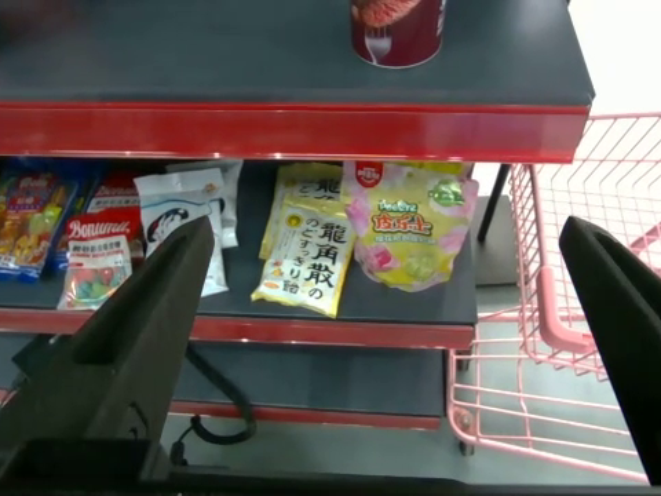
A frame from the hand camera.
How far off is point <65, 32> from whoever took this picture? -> 37.3 centimetres
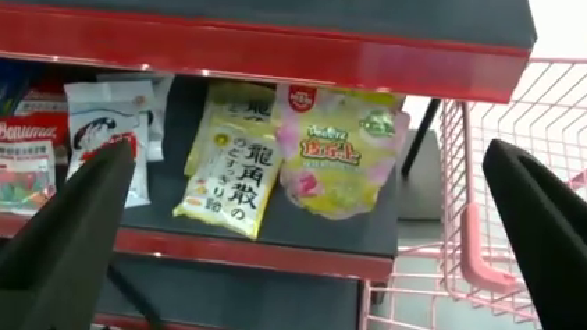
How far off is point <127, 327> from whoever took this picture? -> 103.8 centimetres
